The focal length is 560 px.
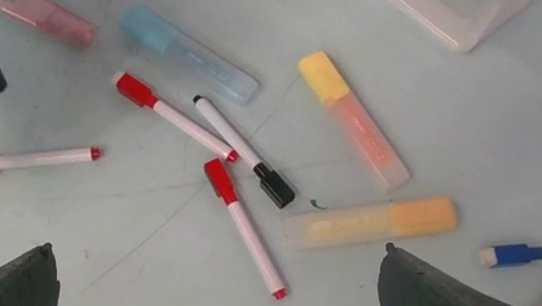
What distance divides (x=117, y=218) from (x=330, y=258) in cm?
14.8

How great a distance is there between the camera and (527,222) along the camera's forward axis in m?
0.393

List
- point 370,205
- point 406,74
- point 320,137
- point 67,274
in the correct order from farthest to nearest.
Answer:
point 406,74 → point 320,137 → point 370,205 → point 67,274

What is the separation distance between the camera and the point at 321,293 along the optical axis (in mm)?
363

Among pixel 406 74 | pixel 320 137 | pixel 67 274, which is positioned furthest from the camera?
pixel 406 74

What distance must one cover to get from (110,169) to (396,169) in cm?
20.0

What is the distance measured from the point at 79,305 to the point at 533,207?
315mm

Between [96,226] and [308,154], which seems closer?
[96,226]

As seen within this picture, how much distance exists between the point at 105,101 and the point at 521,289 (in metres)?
0.318

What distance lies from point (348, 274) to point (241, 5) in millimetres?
229

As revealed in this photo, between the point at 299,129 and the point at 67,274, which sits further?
the point at 299,129

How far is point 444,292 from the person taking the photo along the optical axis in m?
0.110

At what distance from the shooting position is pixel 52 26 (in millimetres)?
425

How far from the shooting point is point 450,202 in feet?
1.250

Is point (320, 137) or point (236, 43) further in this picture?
point (236, 43)

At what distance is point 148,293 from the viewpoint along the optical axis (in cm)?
35.5

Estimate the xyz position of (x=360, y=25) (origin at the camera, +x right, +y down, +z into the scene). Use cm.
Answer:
(6.9, -10.0, 45.5)

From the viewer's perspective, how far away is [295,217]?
1.236ft

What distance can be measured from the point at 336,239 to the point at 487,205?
11.1 centimetres

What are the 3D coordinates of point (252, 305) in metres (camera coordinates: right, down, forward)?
(-0.012, 0.099, 0.356)

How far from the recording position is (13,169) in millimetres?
385

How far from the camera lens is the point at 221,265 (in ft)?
1.201

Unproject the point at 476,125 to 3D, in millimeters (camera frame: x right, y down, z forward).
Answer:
(149, -19, 423)
